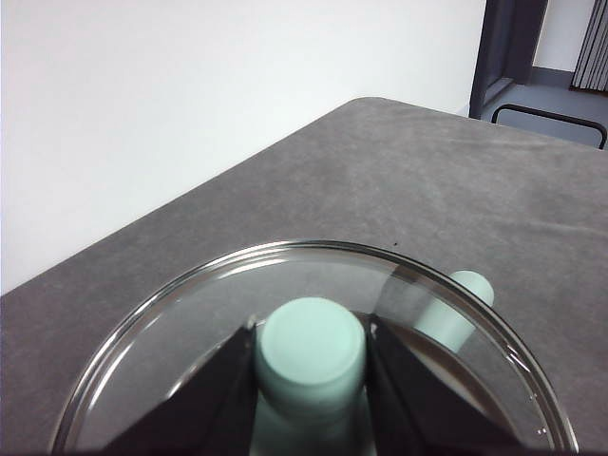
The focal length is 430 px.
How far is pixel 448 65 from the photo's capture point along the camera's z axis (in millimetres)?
1125

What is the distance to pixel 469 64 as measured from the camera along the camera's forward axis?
1.238m

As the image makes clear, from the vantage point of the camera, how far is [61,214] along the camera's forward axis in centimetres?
47.3

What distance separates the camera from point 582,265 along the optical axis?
45.4 centimetres

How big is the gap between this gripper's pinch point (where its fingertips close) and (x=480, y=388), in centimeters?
7.5

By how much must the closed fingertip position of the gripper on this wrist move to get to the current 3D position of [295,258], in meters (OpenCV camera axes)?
(-0.008, -0.015, 0.079)

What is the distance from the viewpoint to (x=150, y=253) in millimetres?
495

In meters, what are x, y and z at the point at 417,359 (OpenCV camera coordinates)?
(0.023, 0.028, 0.094)

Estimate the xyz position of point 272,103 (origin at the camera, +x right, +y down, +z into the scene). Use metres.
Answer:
(-0.060, -0.193, 0.665)

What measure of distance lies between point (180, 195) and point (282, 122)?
214 mm

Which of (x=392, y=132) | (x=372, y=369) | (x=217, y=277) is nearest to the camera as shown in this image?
(x=372, y=369)

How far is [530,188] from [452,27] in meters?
0.667

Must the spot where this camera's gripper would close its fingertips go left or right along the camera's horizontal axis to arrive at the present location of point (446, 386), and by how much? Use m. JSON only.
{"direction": "right", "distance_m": 0.025}

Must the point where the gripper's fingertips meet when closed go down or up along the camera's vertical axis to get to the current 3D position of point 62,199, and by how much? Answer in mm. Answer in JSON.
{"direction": "up", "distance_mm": 61}

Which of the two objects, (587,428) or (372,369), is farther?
(587,428)

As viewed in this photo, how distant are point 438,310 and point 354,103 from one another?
2.284ft

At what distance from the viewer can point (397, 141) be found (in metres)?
0.692

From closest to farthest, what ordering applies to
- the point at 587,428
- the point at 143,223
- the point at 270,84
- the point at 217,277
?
the point at 217,277
the point at 587,428
the point at 143,223
the point at 270,84

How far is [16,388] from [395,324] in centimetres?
35.0

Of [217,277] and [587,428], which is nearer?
[217,277]

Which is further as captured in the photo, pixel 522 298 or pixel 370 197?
pixel 370 197

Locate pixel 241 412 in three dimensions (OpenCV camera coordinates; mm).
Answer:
(-16, 42, 99)

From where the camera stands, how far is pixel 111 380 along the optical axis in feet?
0.508

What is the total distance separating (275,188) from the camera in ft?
1.953

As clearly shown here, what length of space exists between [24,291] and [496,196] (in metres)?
0.561

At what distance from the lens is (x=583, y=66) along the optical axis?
2768 mm

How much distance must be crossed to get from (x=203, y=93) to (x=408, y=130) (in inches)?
13.36
